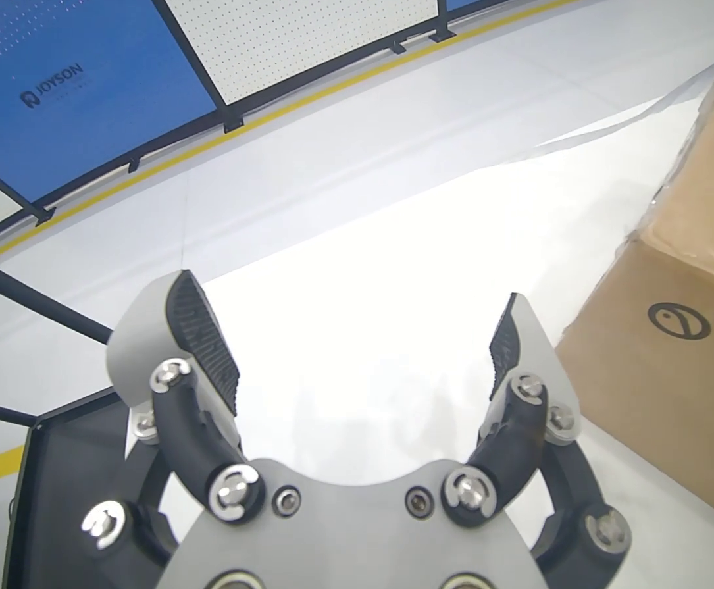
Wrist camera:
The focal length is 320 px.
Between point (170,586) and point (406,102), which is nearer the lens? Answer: point (170,586)
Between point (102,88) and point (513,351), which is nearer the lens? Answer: point (513,351)
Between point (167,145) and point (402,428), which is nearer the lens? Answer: point (402,428)
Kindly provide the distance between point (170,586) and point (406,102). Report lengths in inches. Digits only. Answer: 75.6
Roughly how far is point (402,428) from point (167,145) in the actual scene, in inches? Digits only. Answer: 94.8
